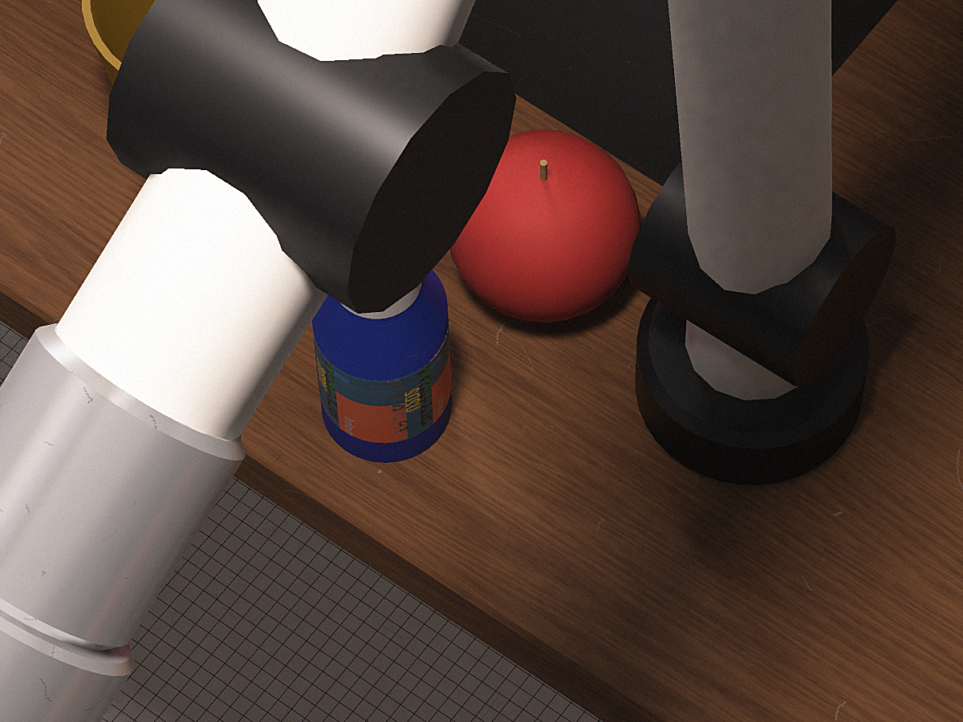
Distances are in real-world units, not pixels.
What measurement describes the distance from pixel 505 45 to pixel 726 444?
18.5 cm

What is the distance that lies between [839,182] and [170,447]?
59.9 cm

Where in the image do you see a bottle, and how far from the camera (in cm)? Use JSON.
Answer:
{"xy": [386, 374], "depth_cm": 125.6}

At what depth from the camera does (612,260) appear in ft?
4.265

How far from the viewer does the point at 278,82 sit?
79.3 cm

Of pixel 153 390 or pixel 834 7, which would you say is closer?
pixel 153 390

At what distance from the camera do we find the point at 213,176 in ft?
2.637

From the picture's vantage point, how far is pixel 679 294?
4.045 ft

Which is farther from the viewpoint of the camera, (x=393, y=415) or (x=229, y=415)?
(x=393, y=415)

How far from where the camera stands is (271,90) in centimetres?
79.3

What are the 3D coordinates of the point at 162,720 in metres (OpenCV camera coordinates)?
(-0.196, 0.221, 2.268)

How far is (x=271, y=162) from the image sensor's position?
2.605 feet

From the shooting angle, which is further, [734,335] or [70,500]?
[734,335]

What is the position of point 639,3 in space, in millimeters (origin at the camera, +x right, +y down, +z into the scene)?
(55, -124, 1279)

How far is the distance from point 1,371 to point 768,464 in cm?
117.8

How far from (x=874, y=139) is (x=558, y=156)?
142 mm

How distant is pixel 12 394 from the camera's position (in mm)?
819

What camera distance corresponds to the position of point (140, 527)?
813 millimetres
